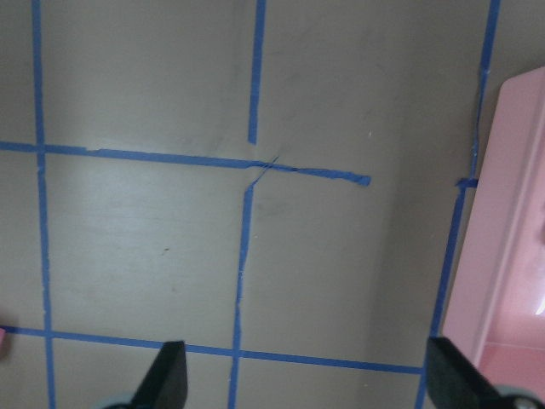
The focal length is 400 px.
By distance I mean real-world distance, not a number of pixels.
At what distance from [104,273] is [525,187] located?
45.2 centimetres

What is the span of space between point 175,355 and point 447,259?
0.394 metres

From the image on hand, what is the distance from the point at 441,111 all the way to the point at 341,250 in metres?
0.185

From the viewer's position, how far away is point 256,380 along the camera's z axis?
49.5 cm

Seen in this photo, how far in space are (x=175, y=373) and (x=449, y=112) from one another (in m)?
0.391

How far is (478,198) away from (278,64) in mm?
258

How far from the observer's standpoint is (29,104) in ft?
1.434

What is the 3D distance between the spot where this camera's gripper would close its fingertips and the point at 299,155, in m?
0.297

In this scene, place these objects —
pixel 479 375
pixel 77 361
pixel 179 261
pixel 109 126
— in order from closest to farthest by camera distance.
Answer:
1. pixel 479 375
2. pixel 109 126
3. pixel 179 261
4. pixel 77 361

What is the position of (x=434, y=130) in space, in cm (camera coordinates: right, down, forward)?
(17.2, -8.0, 42.3)

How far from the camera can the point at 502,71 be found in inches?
16.01

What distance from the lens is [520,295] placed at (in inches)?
17.92

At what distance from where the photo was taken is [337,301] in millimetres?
469

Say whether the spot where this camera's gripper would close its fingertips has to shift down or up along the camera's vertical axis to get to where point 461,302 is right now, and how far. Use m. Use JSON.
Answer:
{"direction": "down", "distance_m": 0.047}

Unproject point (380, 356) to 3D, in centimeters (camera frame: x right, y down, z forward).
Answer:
(13.0, 18.4, 48.1)

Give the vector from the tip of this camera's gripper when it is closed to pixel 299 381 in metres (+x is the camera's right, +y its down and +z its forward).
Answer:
(0.020, 0.161, 0.332)

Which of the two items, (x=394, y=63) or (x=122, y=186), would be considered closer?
(x=394, y=63)

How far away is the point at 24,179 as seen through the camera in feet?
1.495

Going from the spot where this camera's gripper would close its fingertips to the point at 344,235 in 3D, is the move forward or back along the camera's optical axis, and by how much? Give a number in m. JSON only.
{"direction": "forward", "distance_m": 0.291}

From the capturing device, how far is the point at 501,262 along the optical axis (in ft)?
1.149

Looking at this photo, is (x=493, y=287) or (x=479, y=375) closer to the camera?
(x=479, y=375)

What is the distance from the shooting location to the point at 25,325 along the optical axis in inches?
19.53

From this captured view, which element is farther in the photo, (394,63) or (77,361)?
(77,361)

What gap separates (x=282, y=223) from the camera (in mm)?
452

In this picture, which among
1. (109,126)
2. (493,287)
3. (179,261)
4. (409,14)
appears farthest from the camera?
(179,261)

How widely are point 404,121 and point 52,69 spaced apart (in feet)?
1.260

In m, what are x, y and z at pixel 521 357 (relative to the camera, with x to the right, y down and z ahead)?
(0.296, 0.181, 0.470)
